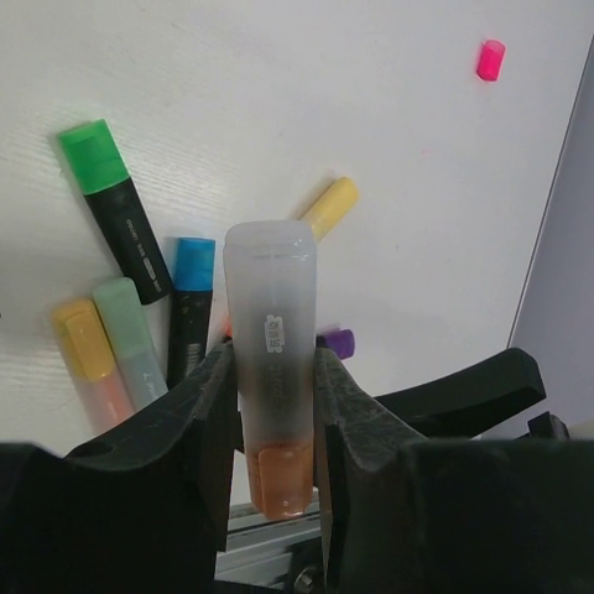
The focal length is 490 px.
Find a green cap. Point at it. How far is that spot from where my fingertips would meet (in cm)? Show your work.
Where the fingertips would meet: at (276, 356), depth ≈ 14.9 cm
Green cap: at (89, 149), depth ≈ 24.5 cm
Ahead = object depth − fingertip depth = 24.5 − 14.9 = 9.6 cm
Right of the fingertips ≈ -9.9 cm
Down from the fingertips ≈ -9.5 cm
Straight-line distance = √(ahead² + right² + down²) = √(9.6² + (-9.9)² + (-9.5)²) = 16.7 cm
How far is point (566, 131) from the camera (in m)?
0.626
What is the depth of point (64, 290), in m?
0.267
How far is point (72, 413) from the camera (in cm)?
28.5
